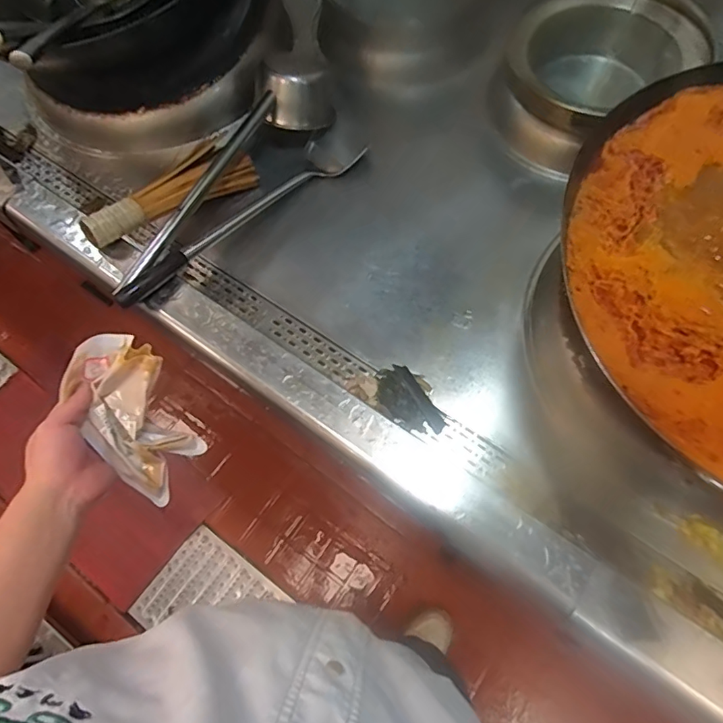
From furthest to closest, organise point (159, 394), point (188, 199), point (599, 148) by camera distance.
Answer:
point (159, 394), point (188, 199), point (599, 148)

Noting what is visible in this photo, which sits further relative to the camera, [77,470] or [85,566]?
[85,566]

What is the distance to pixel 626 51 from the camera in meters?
0.869

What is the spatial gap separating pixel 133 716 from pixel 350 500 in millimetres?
1165

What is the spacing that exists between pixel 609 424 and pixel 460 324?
25.4 centimetres

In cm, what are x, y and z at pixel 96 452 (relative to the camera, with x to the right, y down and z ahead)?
(-27.4, 9.4, 52.5)

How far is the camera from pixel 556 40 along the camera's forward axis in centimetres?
88.3

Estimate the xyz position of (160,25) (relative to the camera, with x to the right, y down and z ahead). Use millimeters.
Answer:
(-319, -534, 806)

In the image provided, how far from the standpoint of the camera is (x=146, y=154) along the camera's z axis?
0.973m

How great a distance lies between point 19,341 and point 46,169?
0.956m

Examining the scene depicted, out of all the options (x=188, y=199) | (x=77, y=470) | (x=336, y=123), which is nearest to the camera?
(x=77, y=470)

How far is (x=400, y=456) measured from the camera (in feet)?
2.183

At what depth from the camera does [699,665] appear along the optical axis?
1.829 ft

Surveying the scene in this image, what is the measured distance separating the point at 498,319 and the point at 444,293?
0.094 metres

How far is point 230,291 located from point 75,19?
1.591 ft

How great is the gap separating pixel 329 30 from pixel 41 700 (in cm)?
113.5

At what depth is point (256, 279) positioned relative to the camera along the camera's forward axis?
867 mm

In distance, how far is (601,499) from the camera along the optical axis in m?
0.670

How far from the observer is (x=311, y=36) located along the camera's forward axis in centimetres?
104.6

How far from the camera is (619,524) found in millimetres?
657

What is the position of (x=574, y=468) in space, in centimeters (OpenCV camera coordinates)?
(28.8, 14.5, 68.8)

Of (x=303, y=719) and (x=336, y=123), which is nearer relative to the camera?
(x=303, y=719)
